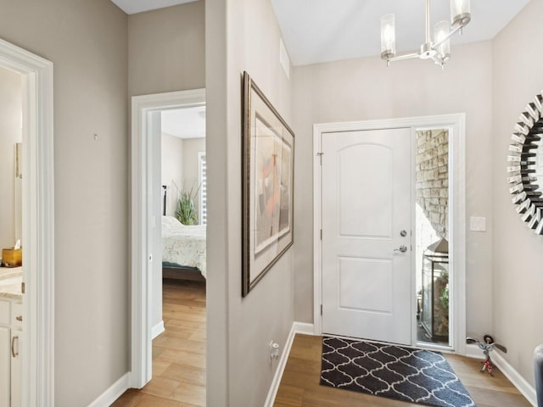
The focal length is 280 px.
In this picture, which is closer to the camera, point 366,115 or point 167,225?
point 366,115

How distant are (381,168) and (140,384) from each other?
8.90ft

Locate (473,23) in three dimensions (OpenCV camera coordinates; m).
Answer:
(1.60, -1.43, 2.23)

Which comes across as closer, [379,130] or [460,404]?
[460,404]

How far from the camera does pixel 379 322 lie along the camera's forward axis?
2.74 metres

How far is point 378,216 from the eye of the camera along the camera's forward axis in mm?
2736

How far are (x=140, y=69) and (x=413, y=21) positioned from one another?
214 centimetres

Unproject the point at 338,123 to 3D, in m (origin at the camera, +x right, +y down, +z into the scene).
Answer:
(0.67, -0.80, 2.80)

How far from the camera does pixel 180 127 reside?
223 inches

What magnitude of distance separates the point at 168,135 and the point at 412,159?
5.18m

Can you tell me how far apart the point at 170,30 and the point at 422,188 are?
3.38 meters

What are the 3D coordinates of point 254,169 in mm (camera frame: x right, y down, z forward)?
(-92, -182, 1495)

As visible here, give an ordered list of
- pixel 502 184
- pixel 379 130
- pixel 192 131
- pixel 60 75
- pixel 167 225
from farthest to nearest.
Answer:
pixel 192 131, pixel 167 225, pixel 379 130, pixel 502 184, pixel 60 75

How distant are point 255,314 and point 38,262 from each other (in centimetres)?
120

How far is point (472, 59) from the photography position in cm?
250

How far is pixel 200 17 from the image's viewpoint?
6.44ft

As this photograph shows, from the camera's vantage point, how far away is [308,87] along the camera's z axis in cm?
289

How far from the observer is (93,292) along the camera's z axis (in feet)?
6.01

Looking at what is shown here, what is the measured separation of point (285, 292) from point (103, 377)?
145cm

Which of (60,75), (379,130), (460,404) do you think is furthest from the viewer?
(379,130)

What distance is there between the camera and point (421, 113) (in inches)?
103

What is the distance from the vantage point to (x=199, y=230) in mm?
4789

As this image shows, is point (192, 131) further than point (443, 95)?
Yes
